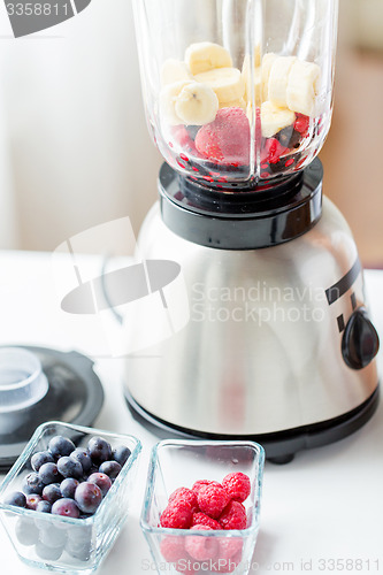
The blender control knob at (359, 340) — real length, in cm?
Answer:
4.5 cm
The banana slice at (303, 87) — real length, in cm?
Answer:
3.5 cm
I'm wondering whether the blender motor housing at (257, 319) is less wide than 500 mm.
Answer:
yes
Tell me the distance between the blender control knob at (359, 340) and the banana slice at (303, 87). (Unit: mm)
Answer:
193 mm
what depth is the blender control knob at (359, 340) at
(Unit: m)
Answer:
0.940 m
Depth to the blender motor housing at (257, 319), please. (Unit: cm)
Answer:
90.4 cm
